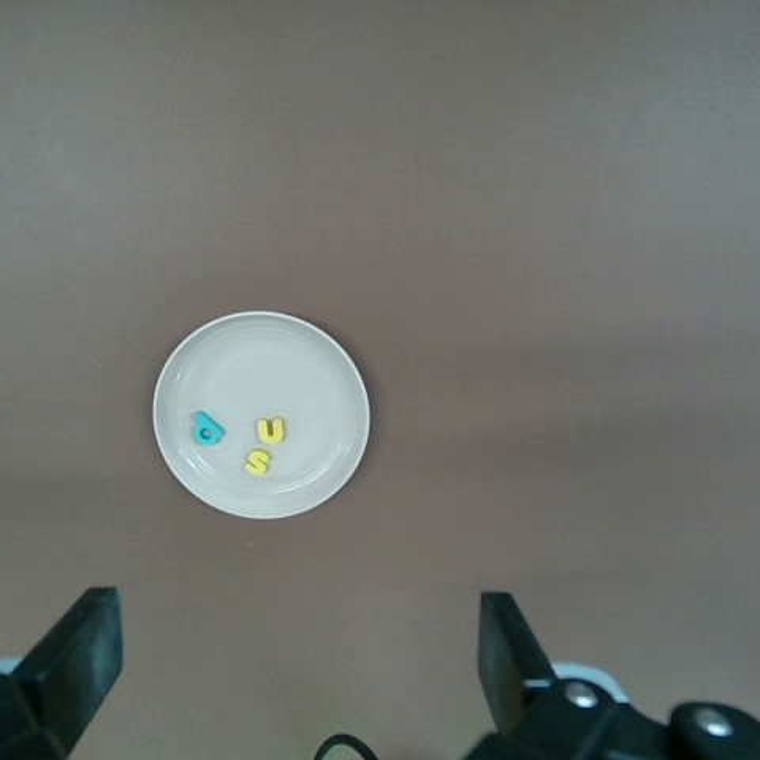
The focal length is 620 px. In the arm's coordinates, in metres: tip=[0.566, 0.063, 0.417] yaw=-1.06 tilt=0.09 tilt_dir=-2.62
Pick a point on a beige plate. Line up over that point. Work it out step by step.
Beige plate: pixel (311, 382)
Going straight down, the gripper lands at: (328, 358)
Gap right in the picture ~ -0.017 m
Gap up in the picture ~ -0.024 m
Picture right, in the arm's axes = (cos(yaw), sin(yaw)) = (cos(-1.06), sin(-1.06)) = (0.489, -0.872)
Picture up, in the arm's axes = (-sin(yaw), cos(yaw)) = (0.872, 0.489)
Move = gap right * picture right + gap up * picture up = -0.017 * (0.489, -0.872) + (-0.024) * (0.872, 0.489) = (-0.029, 0.003) m
Goal = tip + move = (0.566, 0.063) + (-0.029, 0.003) = (0.537, 0.066) m
Distance to move = sqrt((-0.029)**2 + 0.003**2) = 0.029 m
Lined up already (within 0.02 m)? 0.029 >= 0.02, so no
